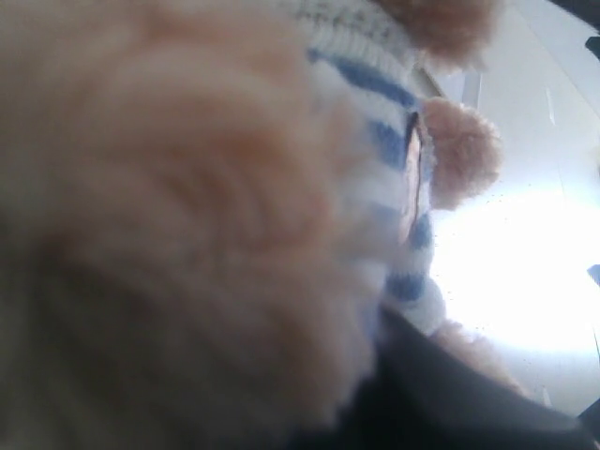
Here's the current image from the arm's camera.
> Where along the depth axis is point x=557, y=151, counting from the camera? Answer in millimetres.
That's 925 millimetres.
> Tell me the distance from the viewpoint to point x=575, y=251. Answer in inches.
It's roughly 32.7 inches from the lens.
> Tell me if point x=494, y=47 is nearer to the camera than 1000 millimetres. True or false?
true
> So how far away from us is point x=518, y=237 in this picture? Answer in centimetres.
I'd say 62.8 centimetres.
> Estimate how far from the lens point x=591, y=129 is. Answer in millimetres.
I'd estimate 1287 millimetres.
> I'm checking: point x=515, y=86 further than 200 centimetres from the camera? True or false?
false
